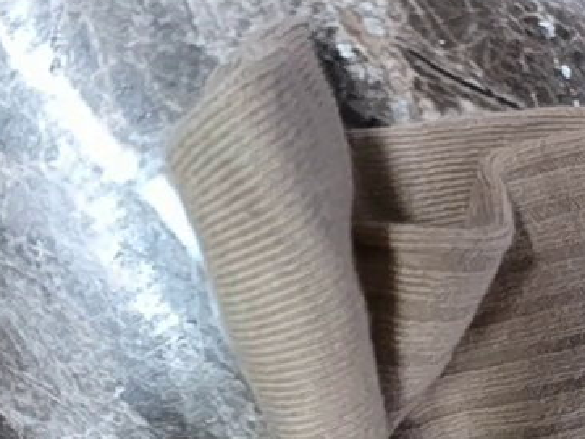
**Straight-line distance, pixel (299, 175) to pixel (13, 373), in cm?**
7.0 centimeters

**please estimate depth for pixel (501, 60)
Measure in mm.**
89 millimeters

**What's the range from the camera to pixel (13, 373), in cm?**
9.3 centimeters

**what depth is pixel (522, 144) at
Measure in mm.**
81 millimeters

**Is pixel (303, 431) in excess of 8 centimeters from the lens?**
no

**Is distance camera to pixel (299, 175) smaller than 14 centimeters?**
yes

